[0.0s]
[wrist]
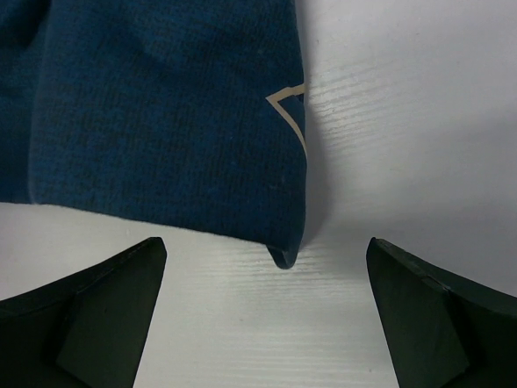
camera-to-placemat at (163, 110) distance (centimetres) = 15
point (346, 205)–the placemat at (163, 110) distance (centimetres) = 10
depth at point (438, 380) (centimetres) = 9
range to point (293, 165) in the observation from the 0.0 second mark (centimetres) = 16
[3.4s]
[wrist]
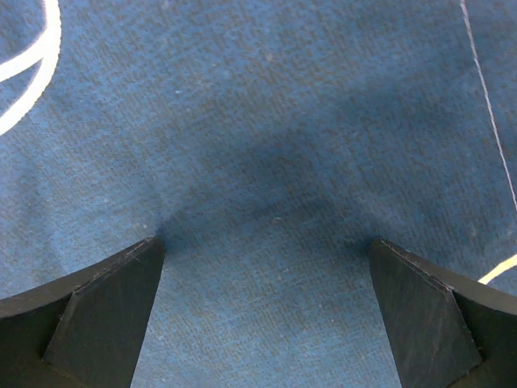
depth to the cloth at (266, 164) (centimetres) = 14
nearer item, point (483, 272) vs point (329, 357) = point (483, 272)
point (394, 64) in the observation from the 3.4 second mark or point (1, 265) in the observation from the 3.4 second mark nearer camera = point (394, 64) in the observation from the 3.4 second mark
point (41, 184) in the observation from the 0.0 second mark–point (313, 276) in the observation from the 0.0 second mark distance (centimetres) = 14
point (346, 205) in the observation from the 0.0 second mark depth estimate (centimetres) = 18
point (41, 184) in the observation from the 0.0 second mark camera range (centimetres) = 14
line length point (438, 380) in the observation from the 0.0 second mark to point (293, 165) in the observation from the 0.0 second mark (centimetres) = 10
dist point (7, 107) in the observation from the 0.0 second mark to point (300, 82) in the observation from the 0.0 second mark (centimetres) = 20
